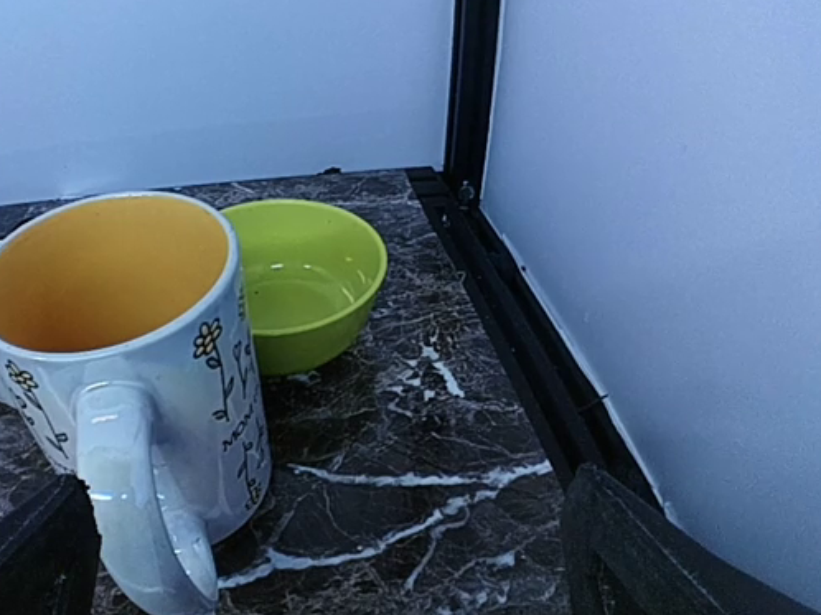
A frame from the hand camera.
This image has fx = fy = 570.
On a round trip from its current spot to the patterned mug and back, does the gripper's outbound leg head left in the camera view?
Yes

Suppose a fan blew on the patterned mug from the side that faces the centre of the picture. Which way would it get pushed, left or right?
Left

